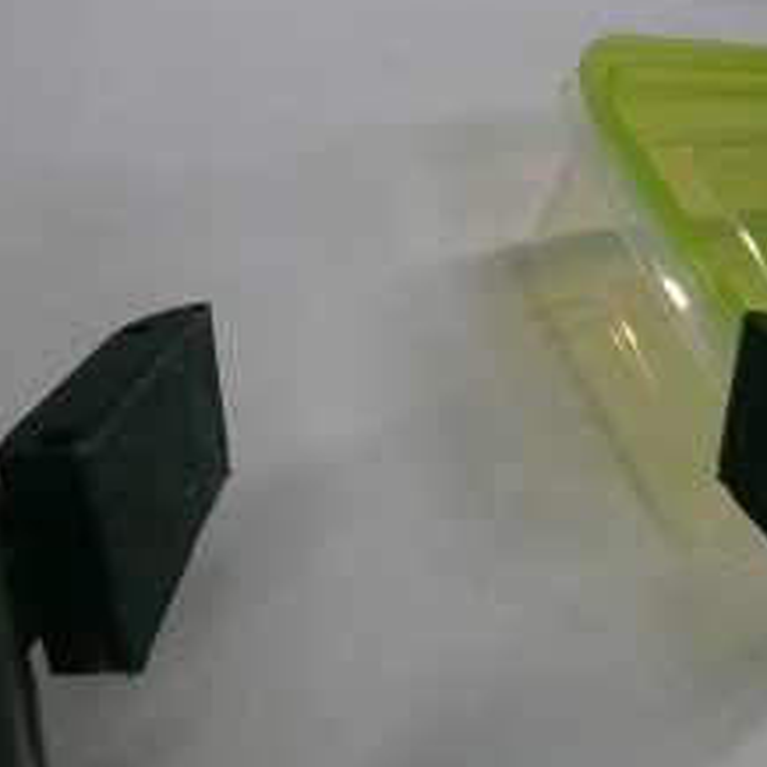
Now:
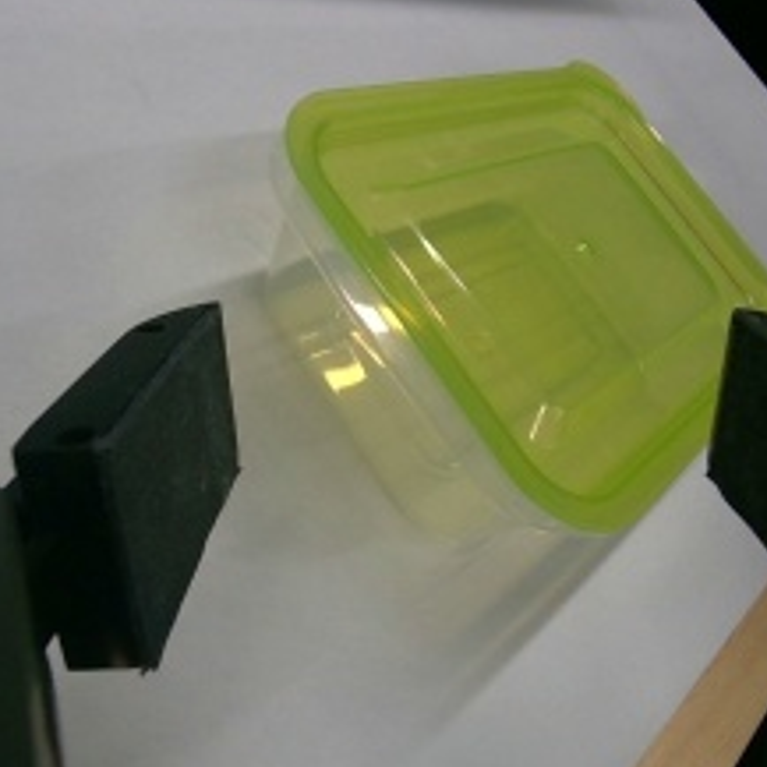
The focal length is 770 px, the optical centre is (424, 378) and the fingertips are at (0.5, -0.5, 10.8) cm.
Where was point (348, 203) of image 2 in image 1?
[642, 157]
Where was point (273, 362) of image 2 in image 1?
[534, 339]
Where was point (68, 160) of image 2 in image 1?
[335, 133]
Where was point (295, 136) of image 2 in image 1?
[588, 72]
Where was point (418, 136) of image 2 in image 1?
[720, 102]
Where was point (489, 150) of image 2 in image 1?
out of view
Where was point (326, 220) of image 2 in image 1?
[630, 171]
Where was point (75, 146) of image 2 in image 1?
[342, 120]
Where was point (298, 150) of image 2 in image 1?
[593, 86]
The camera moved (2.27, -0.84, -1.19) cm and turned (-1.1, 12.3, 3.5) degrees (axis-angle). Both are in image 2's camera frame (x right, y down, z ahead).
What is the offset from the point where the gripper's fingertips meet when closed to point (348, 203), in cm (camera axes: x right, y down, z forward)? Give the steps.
Same point in image 1: (642, 157)
Lens distortion: small
With the camera's turn undone = (642, 157) rotated by (1.1, -12.3, -3.5) degrees = (458, 141)
Shift in x = 458 − 348 = 110 px
Pixels from centre = 458 − 424 = 34 px
Depth = (focal length × move right − pixels from centre × move ahead) / shift = (770 × 2.27 − 34 × (-1.19)) / 110 = (1747.9 − (-40.46)) / 110 = 1788.36 / 110 = 16.3 cm
Right of the camera = (x − centre x) × depth / focal length = (348 − 424) × 16.3 / 770 = -1.6 cm
Down from the camera = (y − centre y) × depth / focal length = (203 − 378) × 16.3 / 770 = -3.7 cm
From the fingertips = (right, down, depth) − fingertips = (-1.6, -3.7, 16.3) − (0.5, -0.5, 10.8) = (-2.1, -3.2, 5.5) cm
Between the fingers? no
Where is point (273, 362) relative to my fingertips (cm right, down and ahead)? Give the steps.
Same point in image 1: (534, 339)
Lens distortion: small
With the camera's turn undone = (534, 339) rotated by (1.1, -12.3, -3.5) degrees = (365, 323)
Shift in x = 365 − 273 = 92 px
Pixels from centre = 365 − 424 = -59 px
Depth = (focal length × move right − pixels from centre × move ahead) / shift = (770 × 2.27 − (-59) × (-1.19)) / 92 = (1747.9 − 70.21) / 92 = 1677.69 / 92 = 18.2 cm
Right of the camera = (x − centre x) × depth / focal length = (273 − 424) × 18.2 / 770 = -3.6 cm
Down from the camera = (y − centre y) × depth / focal length = (362 − 378) × 18.2 / 770 = -0.4 cm
From the fingertips = (right, down, depth) − fingertips = (-3.6, -0.4, 18.2) − (0.5, -0.5, 10.8) = (-4.1, 0.1, 7.4) cm
Between the fingers? no
